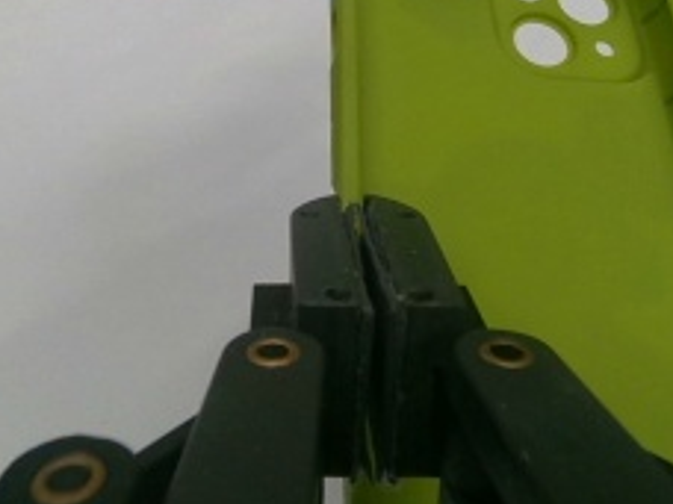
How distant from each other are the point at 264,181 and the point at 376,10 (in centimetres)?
11.9

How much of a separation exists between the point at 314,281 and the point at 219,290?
0.456ft

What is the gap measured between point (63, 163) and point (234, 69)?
0.081 m

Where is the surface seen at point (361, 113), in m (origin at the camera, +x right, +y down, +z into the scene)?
(0.004, -0.025, 0.113)

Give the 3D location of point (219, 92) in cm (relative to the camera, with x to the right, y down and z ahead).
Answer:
(-4.9, -6.6, 26.0)

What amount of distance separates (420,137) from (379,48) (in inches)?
0.87

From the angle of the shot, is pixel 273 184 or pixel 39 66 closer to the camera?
pixel 273 184

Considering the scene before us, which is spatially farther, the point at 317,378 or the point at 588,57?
the point at 588,57

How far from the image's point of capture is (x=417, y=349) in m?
0.075

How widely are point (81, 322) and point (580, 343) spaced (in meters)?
0.160

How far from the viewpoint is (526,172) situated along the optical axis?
112 millimetres

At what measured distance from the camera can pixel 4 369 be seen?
197 mm

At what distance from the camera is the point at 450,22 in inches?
5.07

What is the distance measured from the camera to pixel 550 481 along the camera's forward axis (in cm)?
5.4

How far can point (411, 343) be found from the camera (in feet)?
0.246

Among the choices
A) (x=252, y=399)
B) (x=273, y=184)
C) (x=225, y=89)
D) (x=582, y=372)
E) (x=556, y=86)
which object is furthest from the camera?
(x=225, y=89)

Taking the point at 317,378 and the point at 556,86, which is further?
the point at 556,86

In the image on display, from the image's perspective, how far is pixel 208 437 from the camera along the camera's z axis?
0.059 meters

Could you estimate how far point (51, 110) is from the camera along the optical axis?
25.2cm

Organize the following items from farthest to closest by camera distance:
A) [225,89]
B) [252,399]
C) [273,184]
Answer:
[225,89] → [273,184] → [252,399]

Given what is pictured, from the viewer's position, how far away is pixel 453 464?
0.245 ft

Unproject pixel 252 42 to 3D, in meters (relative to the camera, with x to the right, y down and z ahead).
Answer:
(-0.037, -0.092, 0.276)

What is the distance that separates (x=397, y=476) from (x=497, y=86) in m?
0.074
